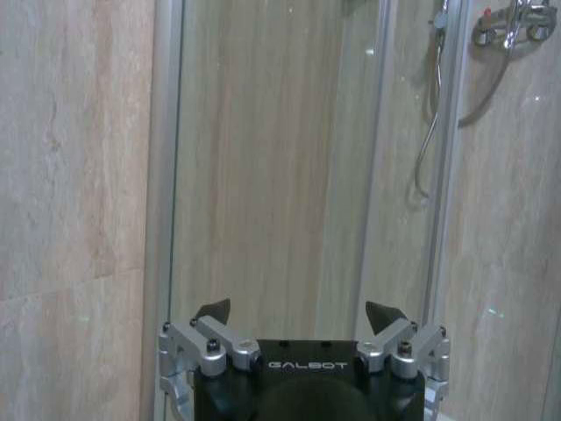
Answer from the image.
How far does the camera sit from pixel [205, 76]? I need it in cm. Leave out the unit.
60
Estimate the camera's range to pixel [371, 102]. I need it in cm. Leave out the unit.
109
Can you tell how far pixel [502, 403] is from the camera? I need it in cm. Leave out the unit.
88
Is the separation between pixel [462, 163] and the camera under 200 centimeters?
yes
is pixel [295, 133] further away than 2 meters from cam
no
